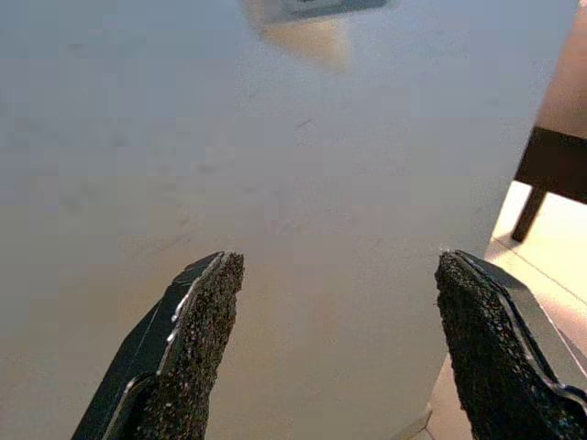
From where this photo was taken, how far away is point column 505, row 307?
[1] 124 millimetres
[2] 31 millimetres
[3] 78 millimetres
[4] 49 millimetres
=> [3]
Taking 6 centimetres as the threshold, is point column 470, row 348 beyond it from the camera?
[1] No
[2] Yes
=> [2]
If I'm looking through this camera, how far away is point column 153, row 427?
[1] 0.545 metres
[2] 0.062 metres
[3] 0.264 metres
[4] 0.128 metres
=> [2]
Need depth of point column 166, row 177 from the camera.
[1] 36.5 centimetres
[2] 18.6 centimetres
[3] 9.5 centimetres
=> [2]
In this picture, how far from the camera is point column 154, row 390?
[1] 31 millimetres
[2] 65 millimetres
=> [2]
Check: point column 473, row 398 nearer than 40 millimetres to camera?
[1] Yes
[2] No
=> [2]
